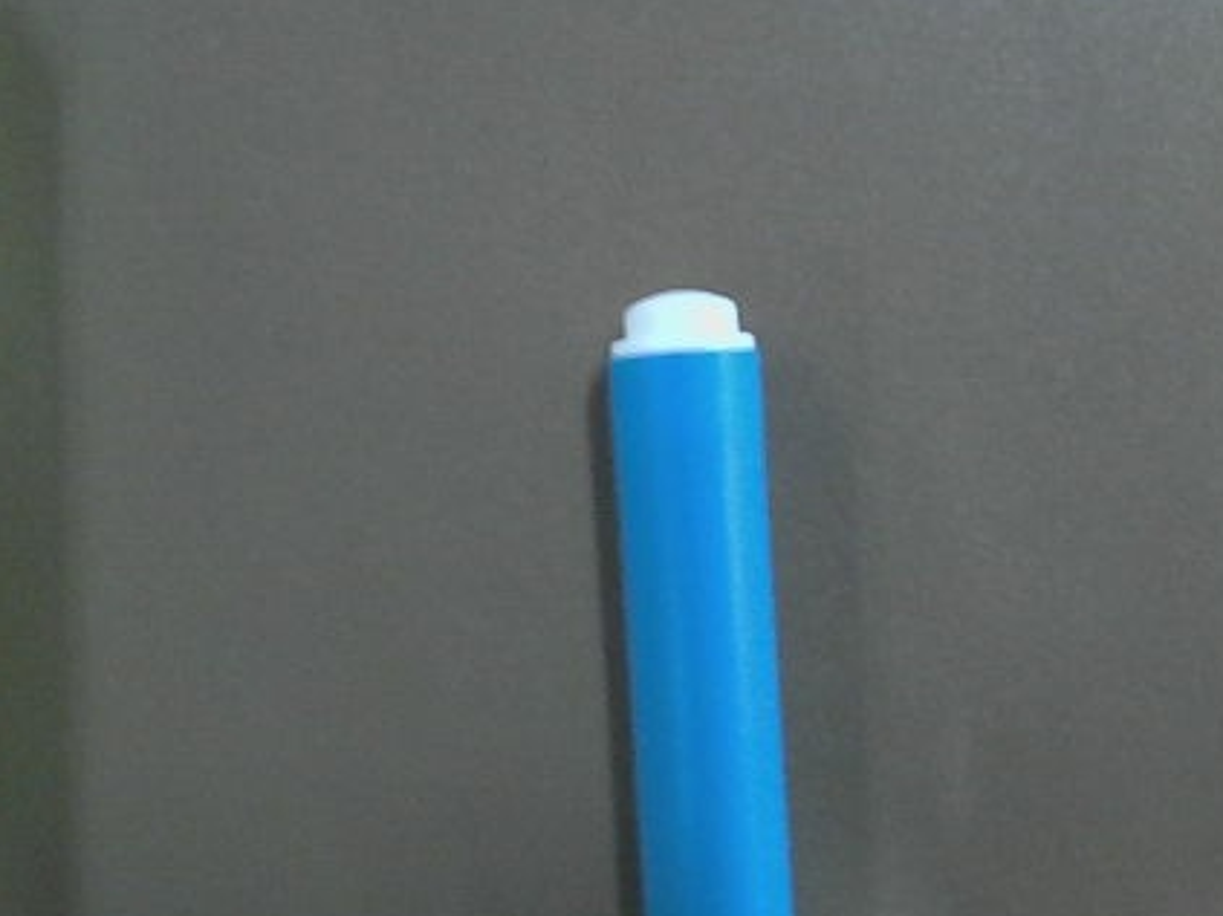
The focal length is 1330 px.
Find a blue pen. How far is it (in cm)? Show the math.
Pixel: (683, 365)
Endpoints: (631, 689), (775, 680)
Size in the image = √((775 − 631)² + (689 − 680)²) = 144 px
Physical size ≈ 1.5 cm
Distance from the camera = focal length × physical size / size in the image = 1330 × 1.5 / 144 = 13.9 cm
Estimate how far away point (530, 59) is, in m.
0.150
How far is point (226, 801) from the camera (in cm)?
14.8
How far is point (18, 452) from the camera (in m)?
0.148
